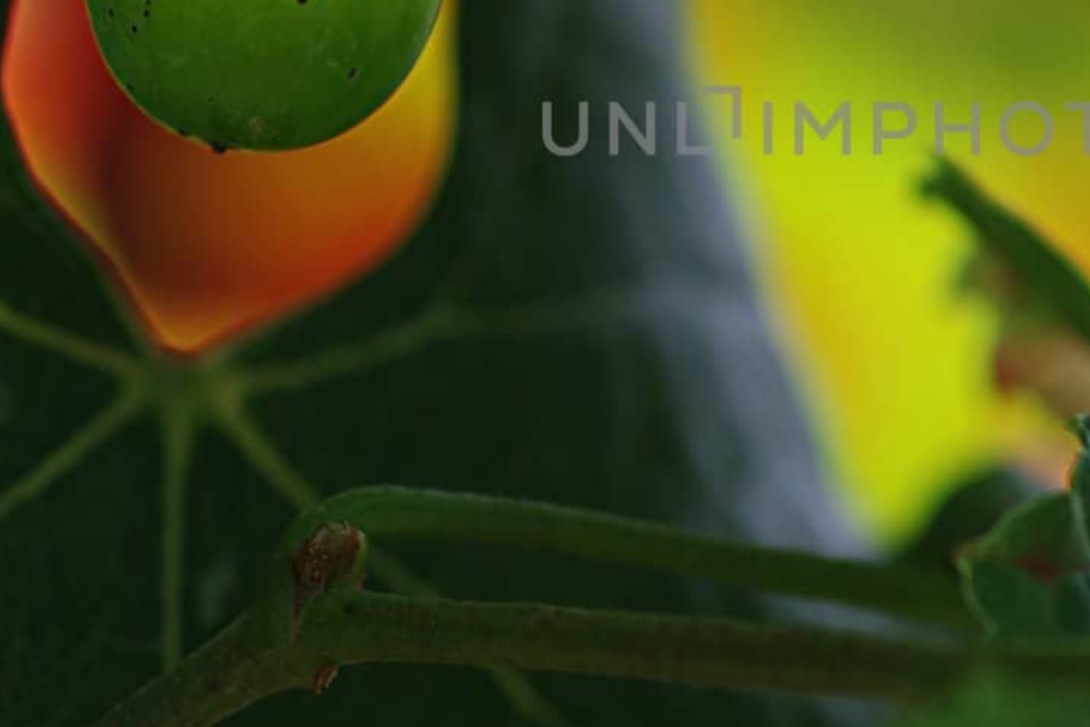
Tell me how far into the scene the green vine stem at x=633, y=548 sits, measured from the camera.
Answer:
149 millimetres
